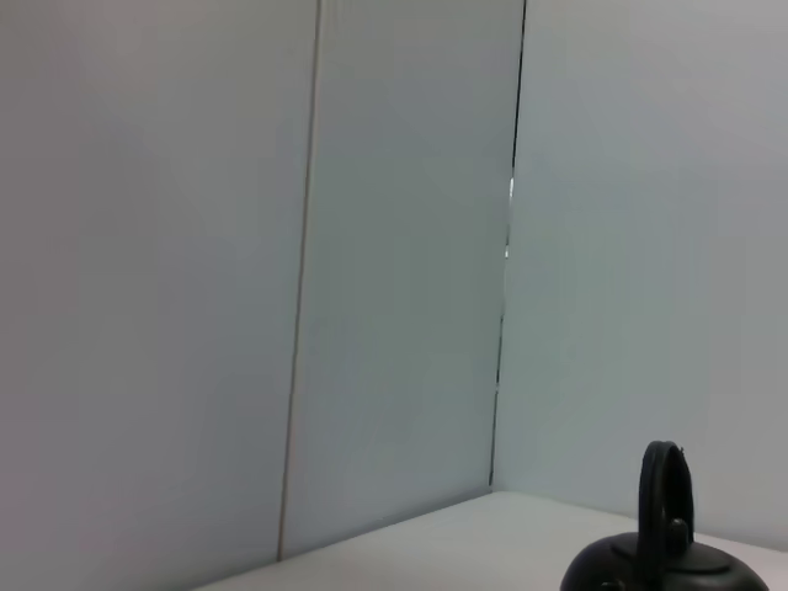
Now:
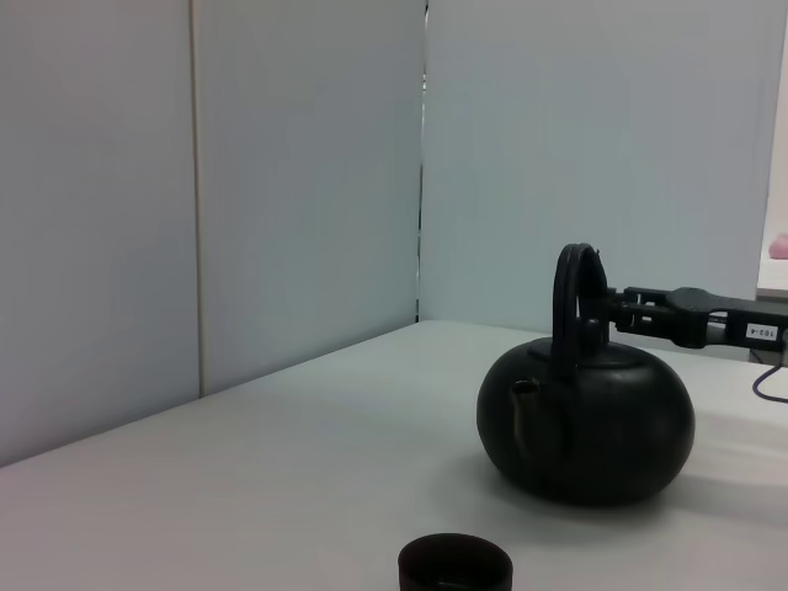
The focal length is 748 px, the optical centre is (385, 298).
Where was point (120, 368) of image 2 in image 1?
[209, 528]
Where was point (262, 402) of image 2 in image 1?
[339, 571]
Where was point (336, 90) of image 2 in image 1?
[426, 269]
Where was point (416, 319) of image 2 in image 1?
[490, 488]
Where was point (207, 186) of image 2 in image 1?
[304, 356]
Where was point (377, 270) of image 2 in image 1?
[455, 438]
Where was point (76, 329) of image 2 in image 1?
[176, 488]
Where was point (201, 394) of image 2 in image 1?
[279, 557]
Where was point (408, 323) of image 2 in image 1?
[482, 492]
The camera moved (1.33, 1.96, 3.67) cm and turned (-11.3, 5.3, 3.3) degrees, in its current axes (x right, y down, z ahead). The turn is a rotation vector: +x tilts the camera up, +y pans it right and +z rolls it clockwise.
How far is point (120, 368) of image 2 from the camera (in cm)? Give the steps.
In image 1: (209, 528)
Lens distortion: small
With the camera's turn undone = (209, 528) rotated by (11.3, -5.3, -3.3) degrees = (152, 389)
Disparity in x = 152 - 120 = 32 px
Pixels from centre = 152 - 385 = -233 px
Depth = (focal length * move right - pixels from centre * move ahead) / disparity = (748 * 1.33 - (-233) * 3.67) / 32 = (994.84 - (-855.11)) / 32 = 1849.95 / 32 = 57.8 cm
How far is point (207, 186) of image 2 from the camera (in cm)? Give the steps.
In image 1: (304, 356)
Lens distortion: small
With the camera's turn undone = (304, 356) rotated by (11.3, -5.3, -3.3) degrees = (232, 214)
Disparity in y = 214 - 186 = 28 px
Pixels from centre = 214 - 298 = -84 px
Depth = (focal length * move down - pixels from centre * move ahead) / disparity = (748 * 1.96 - (-84) * 3.67) / 28 = (1466.08 - (-308.28)) / 28 = 1774.36 / 28 = 63.4 cm
